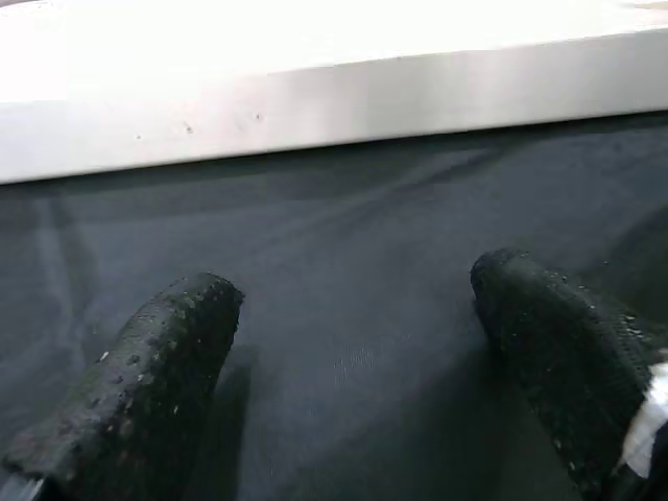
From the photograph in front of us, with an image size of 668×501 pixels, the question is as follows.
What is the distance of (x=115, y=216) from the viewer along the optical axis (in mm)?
174

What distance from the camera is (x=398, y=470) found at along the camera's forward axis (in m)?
0.089

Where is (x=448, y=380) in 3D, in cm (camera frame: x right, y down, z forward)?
(2.7, 3.2, 10.2)

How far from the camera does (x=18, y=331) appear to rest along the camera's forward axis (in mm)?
129

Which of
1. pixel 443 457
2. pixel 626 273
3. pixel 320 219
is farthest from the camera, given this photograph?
pixel 320 219

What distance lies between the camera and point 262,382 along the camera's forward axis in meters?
0.106

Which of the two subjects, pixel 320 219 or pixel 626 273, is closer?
pixel 626 273

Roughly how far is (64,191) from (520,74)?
0.209 m

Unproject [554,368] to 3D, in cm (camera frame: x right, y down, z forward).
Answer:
(3.9, 2.1, 7.4)

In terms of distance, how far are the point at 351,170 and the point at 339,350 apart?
0.093m

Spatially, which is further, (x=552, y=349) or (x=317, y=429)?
(x=317, y=429)

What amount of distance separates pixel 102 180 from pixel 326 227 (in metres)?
0.117

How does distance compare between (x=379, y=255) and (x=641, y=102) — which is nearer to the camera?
(x=379, y=255)

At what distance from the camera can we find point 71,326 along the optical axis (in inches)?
5.05

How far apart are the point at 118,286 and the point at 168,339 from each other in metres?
0.087

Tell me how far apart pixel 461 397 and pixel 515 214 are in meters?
0.078

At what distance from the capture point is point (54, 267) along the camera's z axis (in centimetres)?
15.3

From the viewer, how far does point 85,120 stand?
0.599 ft

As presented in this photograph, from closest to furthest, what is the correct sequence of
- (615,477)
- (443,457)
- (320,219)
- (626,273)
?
(615,477)
(443,457)
(626,273)
(320,219)

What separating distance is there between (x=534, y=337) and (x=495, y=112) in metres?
0.138

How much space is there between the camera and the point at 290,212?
164 mm

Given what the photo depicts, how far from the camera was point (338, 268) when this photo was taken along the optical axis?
13.8 centimetres

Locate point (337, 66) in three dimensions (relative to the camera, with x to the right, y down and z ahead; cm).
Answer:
(0.1, -7.6, 17.6)
